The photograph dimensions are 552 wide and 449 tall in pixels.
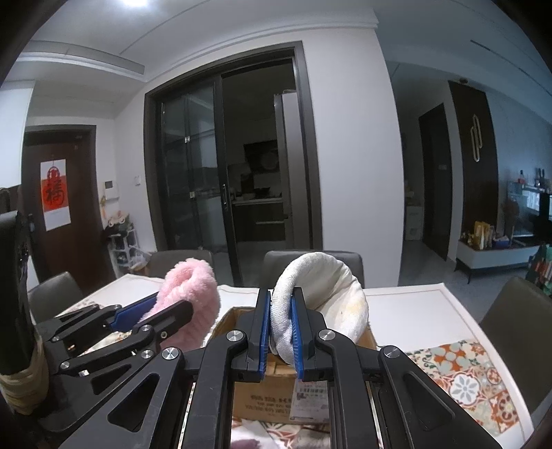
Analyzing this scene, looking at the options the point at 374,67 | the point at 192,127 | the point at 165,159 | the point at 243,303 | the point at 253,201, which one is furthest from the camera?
the point at 253,201

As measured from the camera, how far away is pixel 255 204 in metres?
3.481

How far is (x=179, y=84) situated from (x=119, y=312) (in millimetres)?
2063

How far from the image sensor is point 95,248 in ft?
5.107

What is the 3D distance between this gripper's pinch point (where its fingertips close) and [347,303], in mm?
57

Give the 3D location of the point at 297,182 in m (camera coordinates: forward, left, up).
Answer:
(1.561, -0.137, 0.418)

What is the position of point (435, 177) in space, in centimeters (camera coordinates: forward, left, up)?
(240.2, -228.2, 88.9)

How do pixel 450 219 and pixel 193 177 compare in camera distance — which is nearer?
pixel 193 177

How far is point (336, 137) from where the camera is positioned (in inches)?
49.28

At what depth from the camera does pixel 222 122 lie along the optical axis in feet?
4.872

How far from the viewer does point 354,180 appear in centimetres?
130.3

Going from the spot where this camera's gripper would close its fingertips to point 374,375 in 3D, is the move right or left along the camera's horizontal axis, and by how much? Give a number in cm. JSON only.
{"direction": "right", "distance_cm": 3.5}

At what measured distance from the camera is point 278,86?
73.10 inches

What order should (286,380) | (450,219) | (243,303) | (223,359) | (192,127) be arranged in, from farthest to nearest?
(450,219), (192,127), (243,303), (286,380), (223,359)

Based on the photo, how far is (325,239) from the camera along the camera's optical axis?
1.461 metres

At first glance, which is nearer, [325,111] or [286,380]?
[286,380]

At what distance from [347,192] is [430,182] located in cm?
232.1

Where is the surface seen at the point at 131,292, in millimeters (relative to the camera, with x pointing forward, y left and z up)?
(723, 623, -229)

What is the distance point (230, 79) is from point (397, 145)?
1.566 m

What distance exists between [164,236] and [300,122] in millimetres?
1622

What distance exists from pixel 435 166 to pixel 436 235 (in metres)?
1.005

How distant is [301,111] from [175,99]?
124.0 centimetres

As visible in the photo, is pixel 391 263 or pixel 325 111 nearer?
pixel 325 111

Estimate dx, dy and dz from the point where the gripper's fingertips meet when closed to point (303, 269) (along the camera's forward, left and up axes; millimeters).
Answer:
(2, -14, 17)

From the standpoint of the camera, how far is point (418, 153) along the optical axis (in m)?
2.745

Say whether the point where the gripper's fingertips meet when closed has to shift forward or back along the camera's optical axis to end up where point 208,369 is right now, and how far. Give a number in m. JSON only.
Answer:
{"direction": "back", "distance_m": 0.070}

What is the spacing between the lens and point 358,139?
1.218 meters
